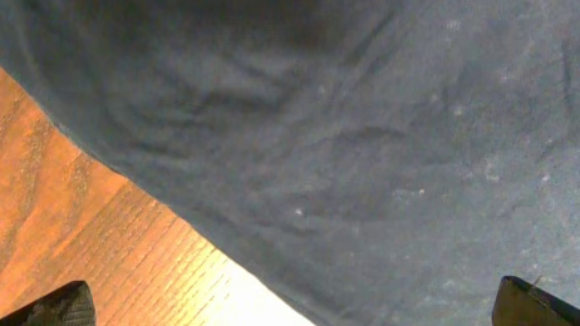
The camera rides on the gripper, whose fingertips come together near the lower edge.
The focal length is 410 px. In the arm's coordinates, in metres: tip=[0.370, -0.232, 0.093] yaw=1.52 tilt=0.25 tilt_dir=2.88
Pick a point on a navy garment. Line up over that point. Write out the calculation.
Navy garment: pixel (398, 107)
Spot straight below the gripper: (280, 200)
Error right in the image ≈ 0.052 m
Error up in the image ≈ 0.044 m
Image right, in the arm's axes = (cos(yaw), sin(yaw)) = (cos(1.52), sin(1.52)) = (0.051, 0.999)
Image up, in the arm's axes = (-sin(yaw), cos(yaw)) = (-0.999, 0.051)
Move = error right × image right + error up × image up = 0.052 × (0.051, 0.999) + 0.044 × (-0.999, 0.051) = (-0.041, 0.054) m
Target = tip + move = (0.370, -0.232) + (-0.041, 0.054) = (0.329, -0.178) m
Distance to move = √((-0.041)² + 0.054²) = 0.068 m
Lined up before the move (within 0.02 m)? 0.068 ≥ 0.02, so no
